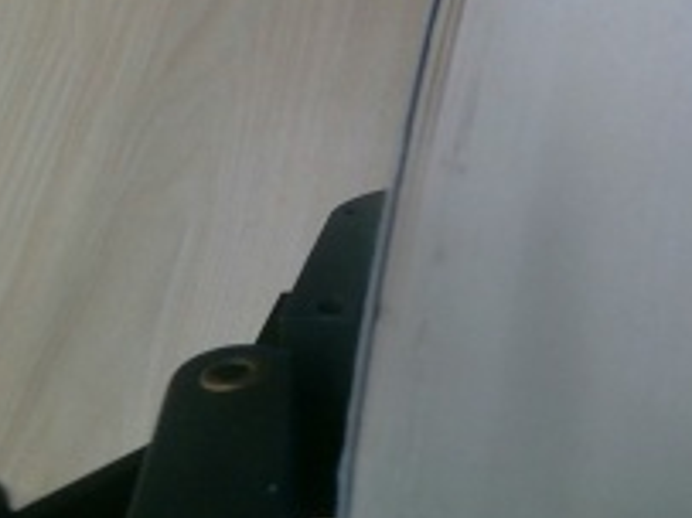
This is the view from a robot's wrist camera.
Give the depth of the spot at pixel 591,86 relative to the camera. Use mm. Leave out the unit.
61

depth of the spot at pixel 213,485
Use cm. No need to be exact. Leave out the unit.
7

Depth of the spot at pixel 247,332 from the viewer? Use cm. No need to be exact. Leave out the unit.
29

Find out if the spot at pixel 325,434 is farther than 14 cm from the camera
No

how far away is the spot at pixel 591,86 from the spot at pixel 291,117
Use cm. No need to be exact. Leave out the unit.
26

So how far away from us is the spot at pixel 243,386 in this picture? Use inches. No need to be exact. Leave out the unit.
3

